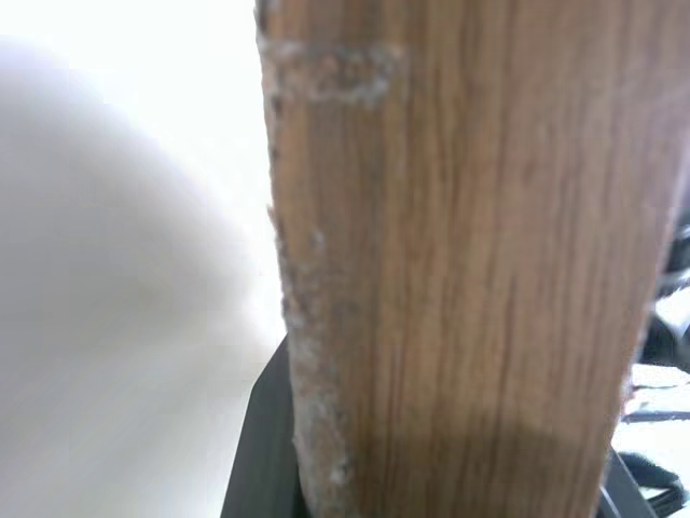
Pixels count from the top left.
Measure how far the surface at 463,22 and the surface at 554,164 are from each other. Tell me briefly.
Roughly 1.7 cm.
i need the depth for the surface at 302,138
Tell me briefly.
It's about 4.6 cm away.
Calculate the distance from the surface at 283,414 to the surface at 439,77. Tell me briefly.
roughly 5.1 cm
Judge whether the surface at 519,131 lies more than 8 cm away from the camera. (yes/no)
no
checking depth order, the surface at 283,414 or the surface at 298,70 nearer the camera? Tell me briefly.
The surface at 298,70, I think.
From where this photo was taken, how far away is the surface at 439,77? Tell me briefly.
That's 4.3 cm.
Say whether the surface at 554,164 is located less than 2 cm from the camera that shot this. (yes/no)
no
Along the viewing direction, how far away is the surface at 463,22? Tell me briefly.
The camera is 4.1 cm from the surface at 463,22.
